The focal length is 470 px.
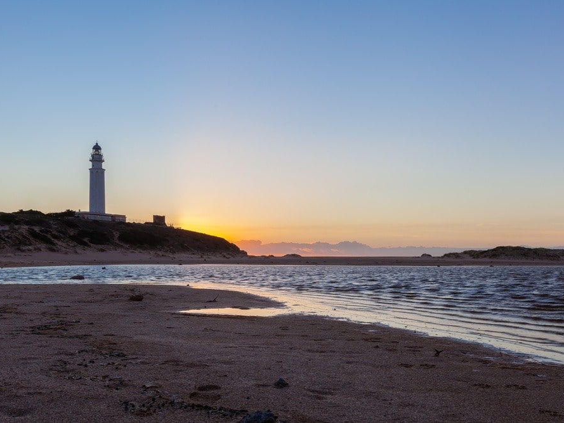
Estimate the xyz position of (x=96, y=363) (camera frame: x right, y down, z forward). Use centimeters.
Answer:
(-218, 179, 558)

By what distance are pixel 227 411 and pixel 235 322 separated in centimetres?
560

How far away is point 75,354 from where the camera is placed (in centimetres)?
605

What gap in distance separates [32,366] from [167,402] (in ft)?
6.73

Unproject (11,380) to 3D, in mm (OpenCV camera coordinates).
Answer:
(-2674, 1672, 4708)

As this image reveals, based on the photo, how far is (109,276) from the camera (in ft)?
85.8

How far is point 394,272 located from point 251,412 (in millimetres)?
29658

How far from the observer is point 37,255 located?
43.4 metres

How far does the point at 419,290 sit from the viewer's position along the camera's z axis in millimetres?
17857

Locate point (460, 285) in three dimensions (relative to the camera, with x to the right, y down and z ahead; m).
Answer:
(7.58, 3.16, 20.18)

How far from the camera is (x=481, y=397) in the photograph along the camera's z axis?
4.73 m

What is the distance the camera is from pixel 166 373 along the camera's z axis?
5.25 m

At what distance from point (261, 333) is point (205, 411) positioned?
14.1 feet

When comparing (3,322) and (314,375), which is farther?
(3,322)

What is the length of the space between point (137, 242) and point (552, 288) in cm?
5136

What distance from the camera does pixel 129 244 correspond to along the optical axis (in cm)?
5900

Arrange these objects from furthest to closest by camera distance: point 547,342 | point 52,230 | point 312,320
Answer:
point 52,230, point 312,320, point 547,342

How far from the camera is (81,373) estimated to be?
5.11 metres

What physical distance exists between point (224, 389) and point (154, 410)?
0.87m

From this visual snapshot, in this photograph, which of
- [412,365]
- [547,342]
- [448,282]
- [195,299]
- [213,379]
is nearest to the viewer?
[213,379]

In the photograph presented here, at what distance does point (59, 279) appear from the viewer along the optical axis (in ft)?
71.9

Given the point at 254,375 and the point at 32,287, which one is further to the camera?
the point at 32,287

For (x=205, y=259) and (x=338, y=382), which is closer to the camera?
(x=338, y=382)
